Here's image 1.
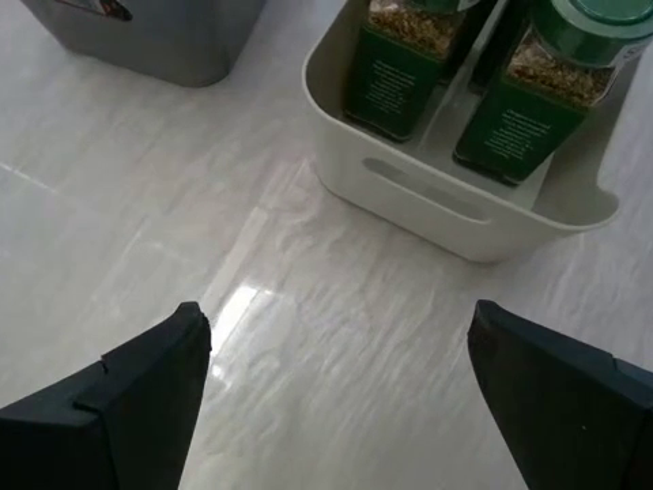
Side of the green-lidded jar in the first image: right.
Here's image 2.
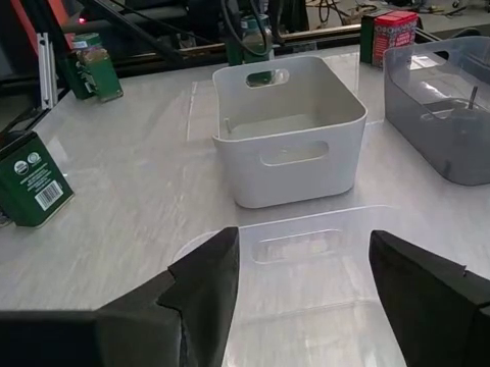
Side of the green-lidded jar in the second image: left.
